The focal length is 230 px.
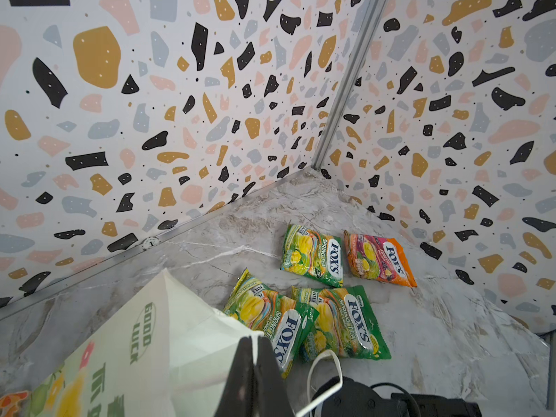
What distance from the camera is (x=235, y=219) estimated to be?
59.8 centimetres

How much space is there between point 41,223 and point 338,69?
0.74 meters

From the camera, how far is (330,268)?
1.751 feet

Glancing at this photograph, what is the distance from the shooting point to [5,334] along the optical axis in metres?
0.32

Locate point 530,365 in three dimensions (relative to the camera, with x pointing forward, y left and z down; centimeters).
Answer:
(52.3, -52.8, 30.8)

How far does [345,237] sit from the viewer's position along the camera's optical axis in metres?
0.61

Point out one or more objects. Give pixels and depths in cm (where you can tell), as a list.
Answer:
- pink-orange snack [378,258]: 57.8 cm
- bag [146,343]
- lone green snack [313,255]: 53.7 cm

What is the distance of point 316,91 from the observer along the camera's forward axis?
66.8 cm

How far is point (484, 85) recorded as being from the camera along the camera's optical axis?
0.56m

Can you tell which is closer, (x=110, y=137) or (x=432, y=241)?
(x=110, y=137)

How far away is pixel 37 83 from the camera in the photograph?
0.848 ft

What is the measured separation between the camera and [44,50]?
25.1 centimetres

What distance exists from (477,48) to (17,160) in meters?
0.85

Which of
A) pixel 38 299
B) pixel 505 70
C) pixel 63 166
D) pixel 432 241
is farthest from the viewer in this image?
pixel 432 241

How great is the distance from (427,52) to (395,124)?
0.521 feet

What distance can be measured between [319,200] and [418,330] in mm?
387

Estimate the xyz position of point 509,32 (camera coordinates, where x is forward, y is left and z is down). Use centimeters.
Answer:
(52.1, -45.2, -32.3)
